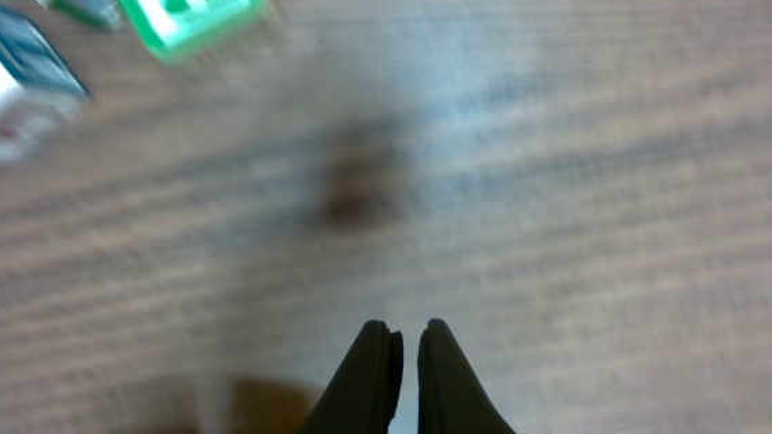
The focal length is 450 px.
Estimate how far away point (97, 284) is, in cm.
13.5
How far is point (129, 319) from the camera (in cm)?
13.7
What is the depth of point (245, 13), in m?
0.105
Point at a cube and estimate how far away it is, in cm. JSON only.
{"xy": [20, 94], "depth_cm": 10.6}
